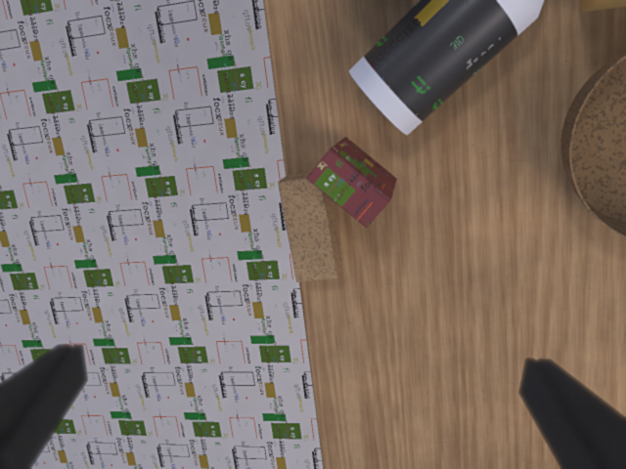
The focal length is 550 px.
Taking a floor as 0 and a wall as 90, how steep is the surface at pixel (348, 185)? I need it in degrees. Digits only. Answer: 0
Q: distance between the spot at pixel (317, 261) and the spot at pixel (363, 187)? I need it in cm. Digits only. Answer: 10.1
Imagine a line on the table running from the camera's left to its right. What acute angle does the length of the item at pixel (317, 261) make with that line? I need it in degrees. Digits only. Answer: 80
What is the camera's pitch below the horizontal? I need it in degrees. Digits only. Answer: 71
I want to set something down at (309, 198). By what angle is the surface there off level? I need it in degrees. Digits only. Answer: 0
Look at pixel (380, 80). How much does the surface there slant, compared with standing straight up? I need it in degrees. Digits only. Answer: 73
